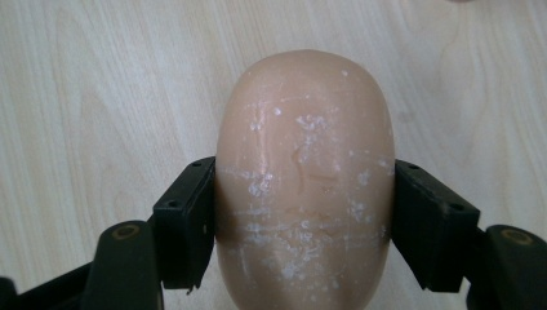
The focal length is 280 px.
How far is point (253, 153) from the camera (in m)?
0.073
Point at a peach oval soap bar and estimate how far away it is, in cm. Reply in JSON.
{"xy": [305, 180], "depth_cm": 7.0}
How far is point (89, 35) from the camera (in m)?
0.138
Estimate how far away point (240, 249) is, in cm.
7.6
